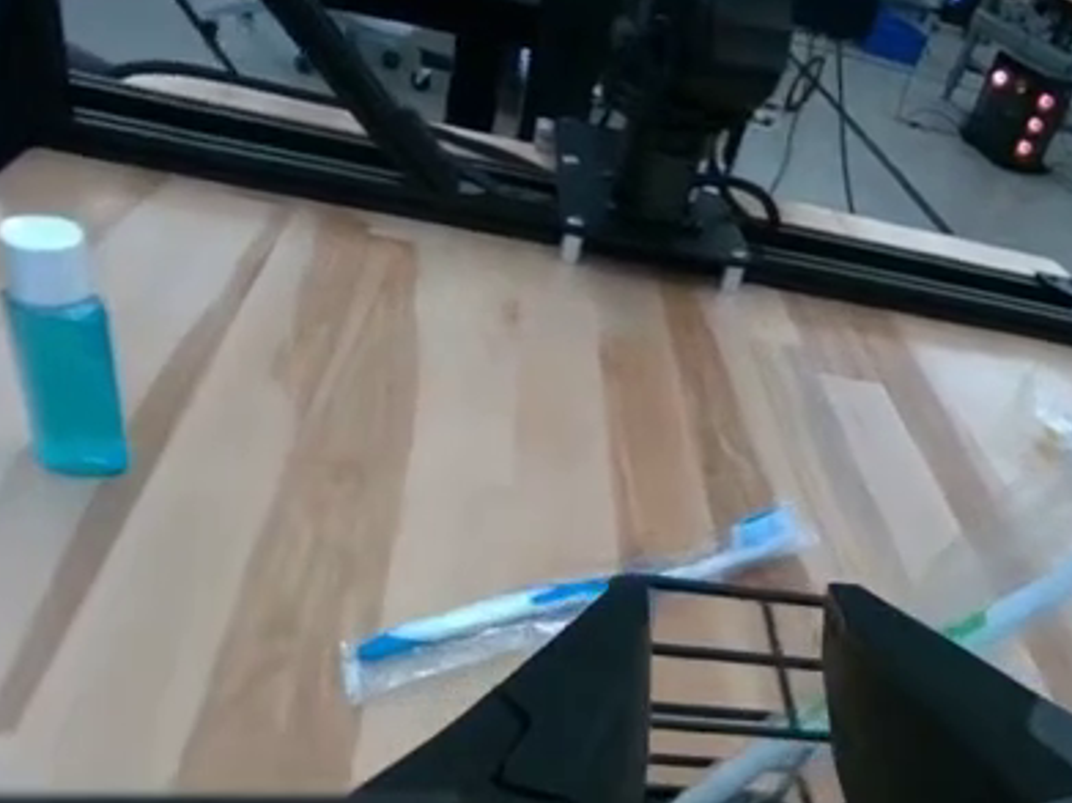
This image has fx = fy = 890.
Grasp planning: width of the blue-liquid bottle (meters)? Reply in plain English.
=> About 0.028 meters, judging by the image.
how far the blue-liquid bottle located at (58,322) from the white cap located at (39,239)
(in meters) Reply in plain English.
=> Best guess: 0.026 meters.
